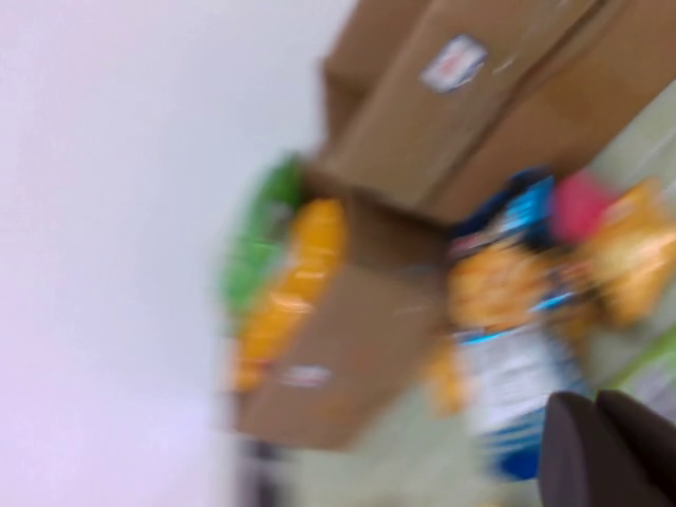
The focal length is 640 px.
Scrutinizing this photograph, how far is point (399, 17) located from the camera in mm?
588

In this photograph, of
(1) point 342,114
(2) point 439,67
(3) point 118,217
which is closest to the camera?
(2) point 439,67

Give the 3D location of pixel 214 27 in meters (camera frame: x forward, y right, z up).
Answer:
(0.610, -0.114, 0.226)

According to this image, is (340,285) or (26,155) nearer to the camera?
(340,285)

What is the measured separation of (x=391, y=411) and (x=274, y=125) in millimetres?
325

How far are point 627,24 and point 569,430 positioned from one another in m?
0.423

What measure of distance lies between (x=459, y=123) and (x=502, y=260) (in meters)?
0.109

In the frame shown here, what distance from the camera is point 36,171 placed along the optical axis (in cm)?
71.1

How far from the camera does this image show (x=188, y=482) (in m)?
1.121

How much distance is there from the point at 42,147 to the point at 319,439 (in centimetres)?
43.8

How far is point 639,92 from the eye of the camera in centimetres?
48.1

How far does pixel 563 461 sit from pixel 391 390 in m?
0.562

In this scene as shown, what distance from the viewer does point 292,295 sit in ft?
1.962

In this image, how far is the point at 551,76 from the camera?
1.526 ft

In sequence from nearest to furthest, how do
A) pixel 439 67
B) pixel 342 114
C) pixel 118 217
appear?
pixel 439 67 → pixel 342 114 → pixel 118 217

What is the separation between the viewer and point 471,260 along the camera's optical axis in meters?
0.510

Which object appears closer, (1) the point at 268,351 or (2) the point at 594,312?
(2) the point at 594,312

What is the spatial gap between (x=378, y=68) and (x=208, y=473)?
31.01 inches

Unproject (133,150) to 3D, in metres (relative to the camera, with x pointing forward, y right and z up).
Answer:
(0.699, -0.220, 0.127)

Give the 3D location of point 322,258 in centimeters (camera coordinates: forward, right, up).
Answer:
(57.7, -1.2, 0.8)

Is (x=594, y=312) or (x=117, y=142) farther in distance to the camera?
(x=117, y=142)

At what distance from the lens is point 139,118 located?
0.672 metres

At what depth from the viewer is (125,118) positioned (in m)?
0.672
